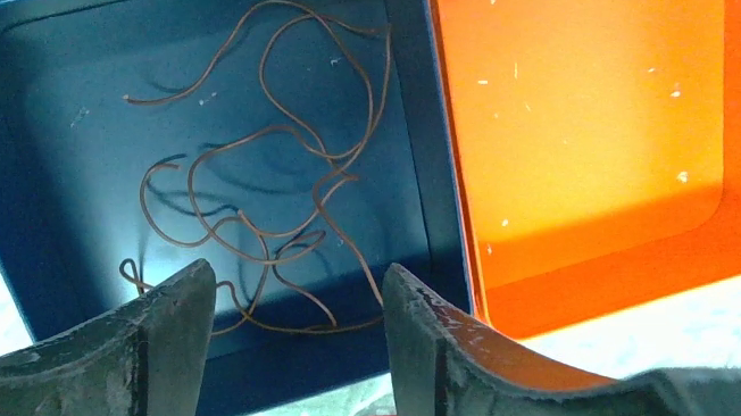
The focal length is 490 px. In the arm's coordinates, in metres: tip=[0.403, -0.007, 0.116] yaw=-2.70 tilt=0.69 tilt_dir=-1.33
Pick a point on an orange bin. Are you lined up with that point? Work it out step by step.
Orange bin: pixel (618, 38)
Spot straight below the gripper: (274, 200)
Gap right in the image ≈ 0.182 m
Gap up in the image ≈ 0.084 m
Image right, in the arm's axes = (cos(yaw), sin(yaw)) = (cos(-2.70), sin(-2.70)) = (-0.904, -0.427)
Image up, in the arm's axes = (-sin(yaw), cos(yaw)) = (0.427, -0.904)
Move = gap right · image right + gap up · image up = 0.182 · (-0.904, -0.427) + 0.084 · (0.427, -0.904) = (-0.129, -0.154) m
Goal = tip + move = (0.403, -0.007) + (-0.129, -0.154) = (0.274, -0.161) m
Distance to move = √((-0.129)² + (-0.154)²) = 0.201 m
Lined up (within 0.02 m)? 0.201 ≥ 0.02, so no
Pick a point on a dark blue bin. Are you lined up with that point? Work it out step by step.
Dark blue bin: pixel (33, 59)
Spot straight below the gripper: (274, 200)
Gap right in the image ≈ -0.108 m
Gap up in the image ≈ 0.067 m
Image right, in the arm's axes = (cos(yaw), sin(yaw)) = (cos(-2.70), sin(-2.70)) = (-0.904, -0.427)
Image up, in the arm's axes = (-sin(yaw), cos(yaw)) = (0.427, -0.904)
Move = gap right · image right + gap up · image up = -0.108 · (-0.904, -0.427) + 0.067 · (0.427, -0.904) = (0.126, -0.014) m
Goal = tip + move = (0.403, -0.007) + (0.126, -0.014) = (0.529, -0.021) m
Distance to move = √(0.126² + (-0.014)²) = 0.127 m
Lined up (within 0.02 m)? 0.127 ≥ 0.02, so no
